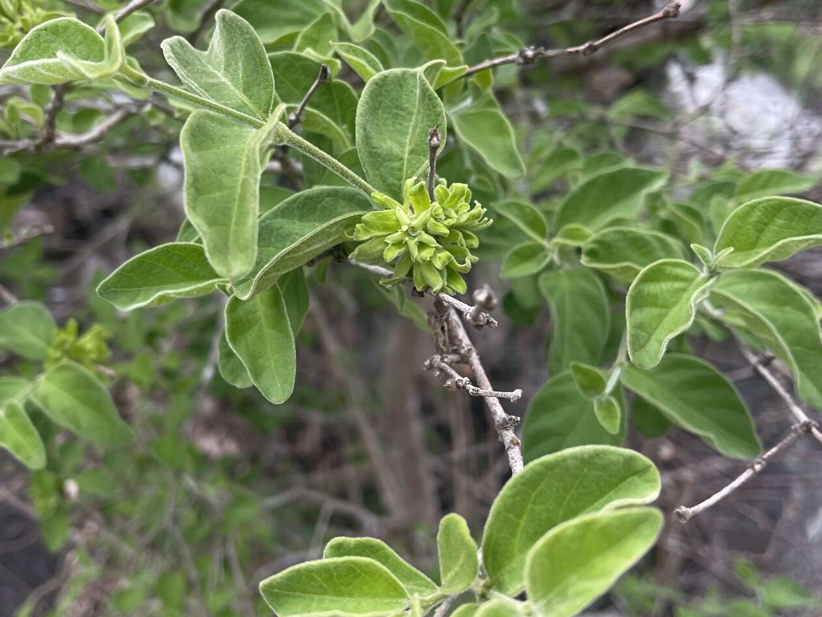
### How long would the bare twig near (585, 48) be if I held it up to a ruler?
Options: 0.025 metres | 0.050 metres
0.050 metres

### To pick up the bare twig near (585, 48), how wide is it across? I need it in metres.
0.002 metres

